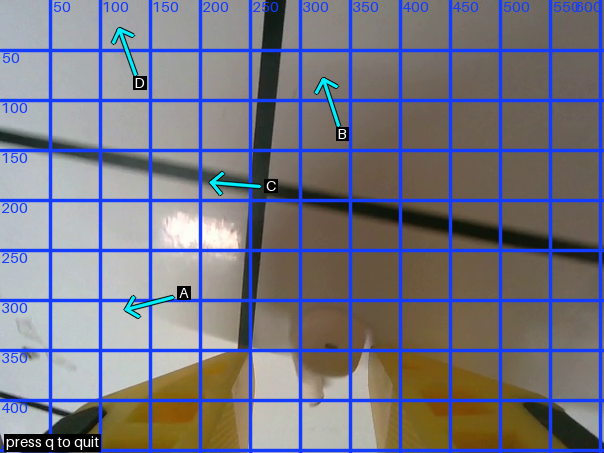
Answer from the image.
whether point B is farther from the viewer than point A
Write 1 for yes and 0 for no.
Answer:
0
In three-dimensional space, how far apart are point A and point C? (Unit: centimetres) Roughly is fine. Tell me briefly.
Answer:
Somewhere around 5 centimeters.
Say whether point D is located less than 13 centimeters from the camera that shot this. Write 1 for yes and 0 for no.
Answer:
1
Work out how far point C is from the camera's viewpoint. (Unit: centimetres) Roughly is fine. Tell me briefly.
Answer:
9 centimeters or so.
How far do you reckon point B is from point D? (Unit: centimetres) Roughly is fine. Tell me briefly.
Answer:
4 centimeters or so.
